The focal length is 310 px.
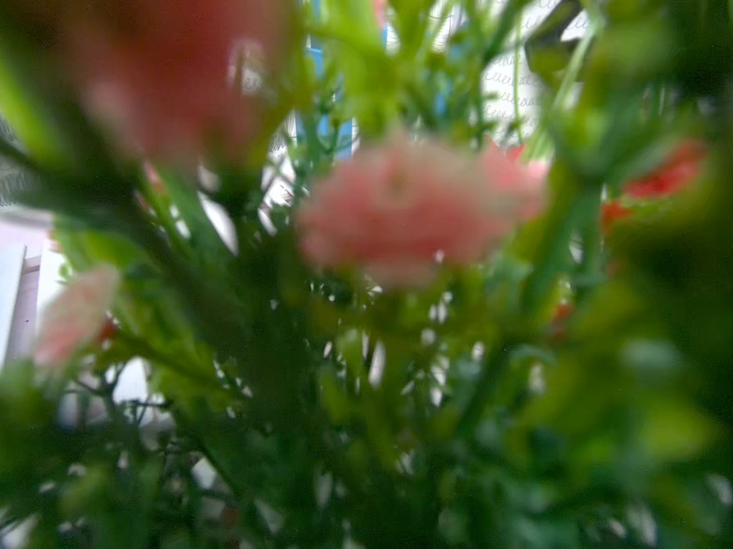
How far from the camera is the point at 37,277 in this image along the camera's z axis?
191mm

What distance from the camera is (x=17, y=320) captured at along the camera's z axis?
16.5cm

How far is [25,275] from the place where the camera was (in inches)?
7.55

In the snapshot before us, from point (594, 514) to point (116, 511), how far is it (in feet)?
0.400

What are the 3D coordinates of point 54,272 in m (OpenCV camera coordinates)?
(-0.215, -0.001, 0.196)

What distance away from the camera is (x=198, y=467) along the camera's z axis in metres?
0.081

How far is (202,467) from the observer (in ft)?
0.274

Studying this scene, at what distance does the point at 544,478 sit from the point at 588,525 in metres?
0.031

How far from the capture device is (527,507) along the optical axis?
7.2 centimetres

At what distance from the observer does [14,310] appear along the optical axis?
17.0 centimetres

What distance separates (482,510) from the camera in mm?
88

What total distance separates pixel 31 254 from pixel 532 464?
1.068ft

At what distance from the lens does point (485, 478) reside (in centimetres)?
9.0

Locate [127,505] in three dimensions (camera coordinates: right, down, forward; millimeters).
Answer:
(-49, 44, 60)

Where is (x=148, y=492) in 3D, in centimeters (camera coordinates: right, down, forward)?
(-4.7, 4.4, 6.4)

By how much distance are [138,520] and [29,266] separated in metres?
0.241

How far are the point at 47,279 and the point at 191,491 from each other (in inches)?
8.16
